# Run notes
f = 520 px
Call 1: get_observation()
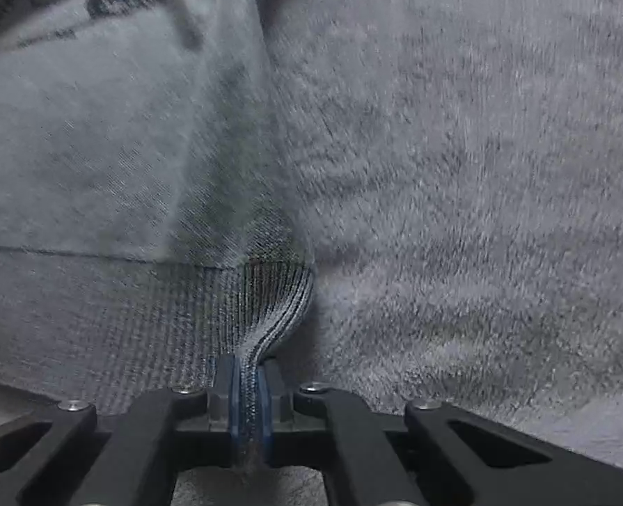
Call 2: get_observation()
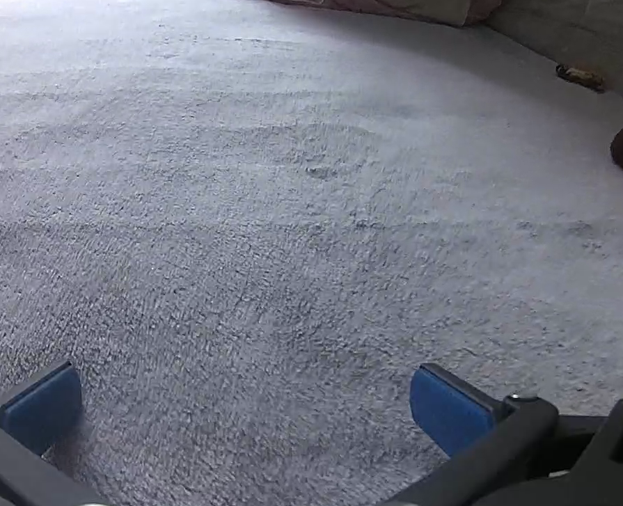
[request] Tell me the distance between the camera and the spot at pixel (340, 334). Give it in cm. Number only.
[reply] 17.9
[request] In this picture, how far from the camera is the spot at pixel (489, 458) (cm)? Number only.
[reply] 7.2
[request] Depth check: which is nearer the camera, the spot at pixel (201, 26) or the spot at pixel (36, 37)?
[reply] spot at pixel (36, 37)
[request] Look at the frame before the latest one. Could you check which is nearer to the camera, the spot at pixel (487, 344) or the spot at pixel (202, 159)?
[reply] spot at pixel (487, 344)
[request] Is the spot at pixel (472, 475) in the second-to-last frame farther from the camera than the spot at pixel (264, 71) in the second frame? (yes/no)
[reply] No
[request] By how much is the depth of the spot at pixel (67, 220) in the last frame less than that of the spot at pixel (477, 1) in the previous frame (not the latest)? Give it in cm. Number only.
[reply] 3.7
